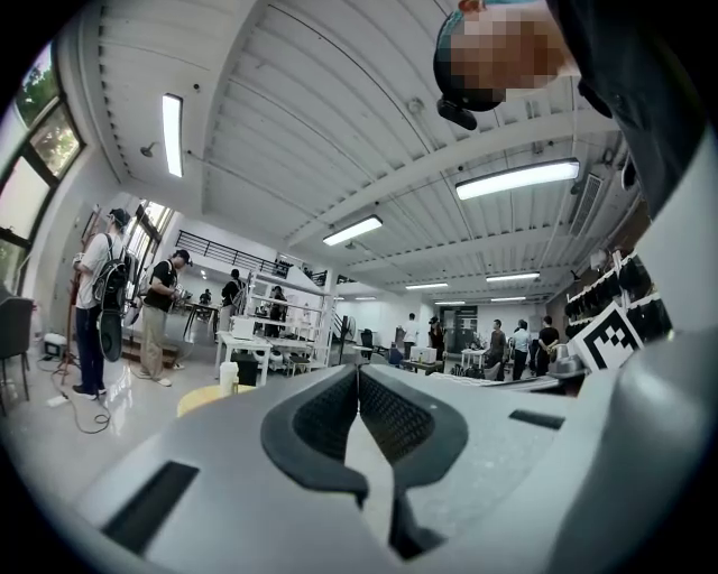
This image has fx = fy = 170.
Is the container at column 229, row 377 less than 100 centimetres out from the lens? yes
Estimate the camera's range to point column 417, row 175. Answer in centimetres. Roughly 153 centimetres from the viewpoint.
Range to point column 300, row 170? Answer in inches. 73 inches.
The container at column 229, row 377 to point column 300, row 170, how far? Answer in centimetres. It's about 223 centimetres.
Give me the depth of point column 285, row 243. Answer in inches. 148 inches or so.
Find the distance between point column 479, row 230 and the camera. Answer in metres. Somewhere near 2.46 metres.
